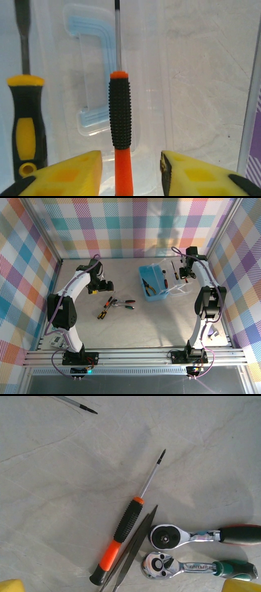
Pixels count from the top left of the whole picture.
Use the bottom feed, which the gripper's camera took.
Lateral shift needed to align the end effector with the red-handled wrench at 204,535?
[A] left: 89mm
[B] right: 89mm
[B]
How far past the fingertips, in the pointing direction, is the red-handled wrench at 204,535?
[A] 111mm
[B] 184mm
[A]
